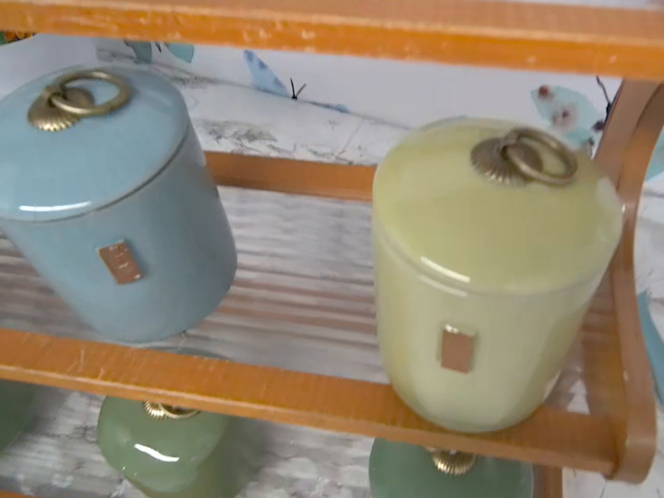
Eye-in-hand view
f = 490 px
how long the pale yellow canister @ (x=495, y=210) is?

The real-world length of the pale yellow canister @ (x=495, y=210) comes to approximately 4.1 in.

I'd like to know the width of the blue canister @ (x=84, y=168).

The real width of the blue canister @ (x=84, y=168) is roughly 3.0 in.

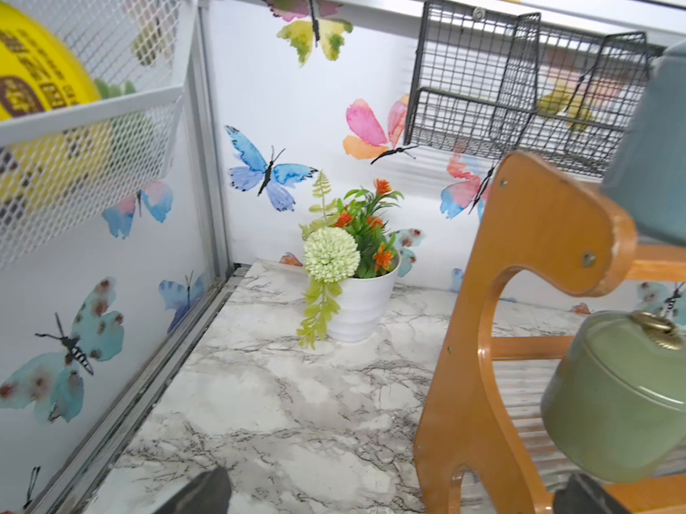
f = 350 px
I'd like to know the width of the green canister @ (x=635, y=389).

The real width of the green canister @ (x=635, y=389) is roughly 3.7 in.

